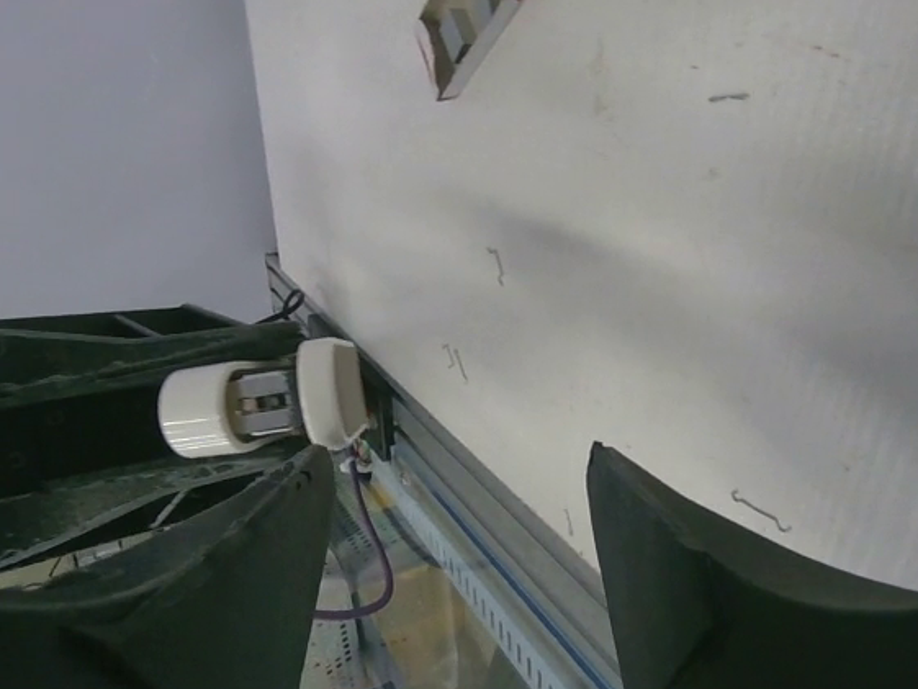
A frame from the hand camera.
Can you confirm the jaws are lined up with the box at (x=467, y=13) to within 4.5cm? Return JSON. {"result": true}
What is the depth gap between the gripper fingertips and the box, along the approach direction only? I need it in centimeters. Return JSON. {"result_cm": 20.0}
